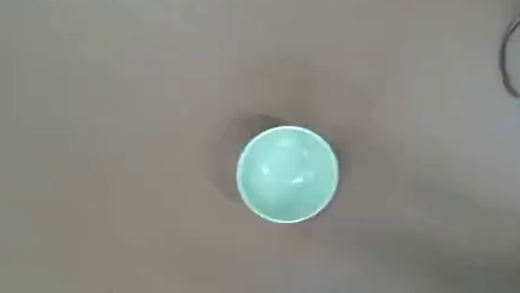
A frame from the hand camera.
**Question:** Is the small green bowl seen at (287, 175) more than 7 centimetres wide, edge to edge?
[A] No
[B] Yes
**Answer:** B

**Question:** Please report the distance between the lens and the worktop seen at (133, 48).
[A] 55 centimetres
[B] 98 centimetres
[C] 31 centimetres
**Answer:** A

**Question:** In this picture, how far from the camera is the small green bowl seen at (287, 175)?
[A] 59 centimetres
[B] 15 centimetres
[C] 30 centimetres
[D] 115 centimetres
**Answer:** A

